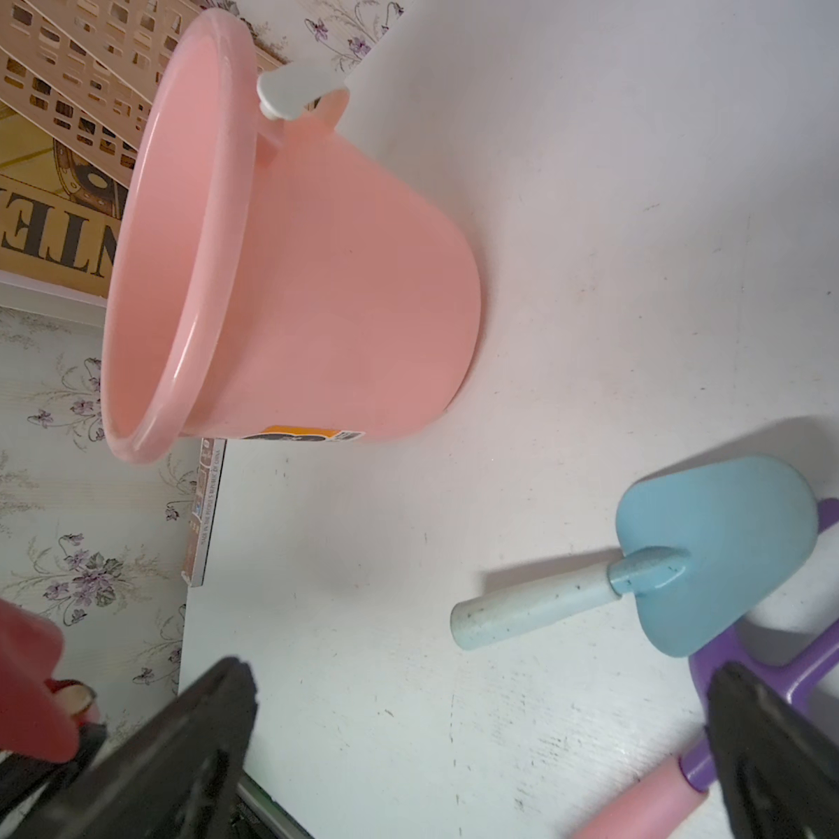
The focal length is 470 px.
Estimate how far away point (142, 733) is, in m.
0.074
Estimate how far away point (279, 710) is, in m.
0.464
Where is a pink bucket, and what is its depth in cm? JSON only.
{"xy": [294, 304], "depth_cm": 21.8}
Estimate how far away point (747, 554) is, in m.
0.186
